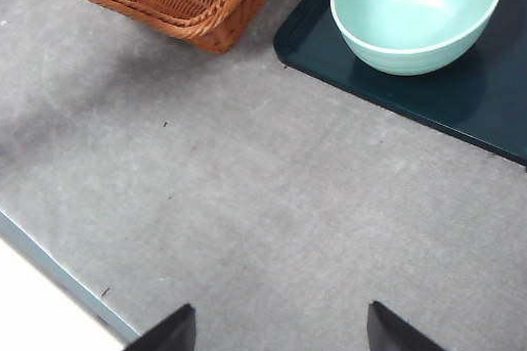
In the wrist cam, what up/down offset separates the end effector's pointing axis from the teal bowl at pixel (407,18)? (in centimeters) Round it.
Up by 8 cm.

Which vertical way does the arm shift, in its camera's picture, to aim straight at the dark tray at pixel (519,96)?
Up.

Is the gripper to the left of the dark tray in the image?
Yes.

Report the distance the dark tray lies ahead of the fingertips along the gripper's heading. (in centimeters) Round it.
24 cm.

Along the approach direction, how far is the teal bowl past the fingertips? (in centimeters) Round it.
32 cm.

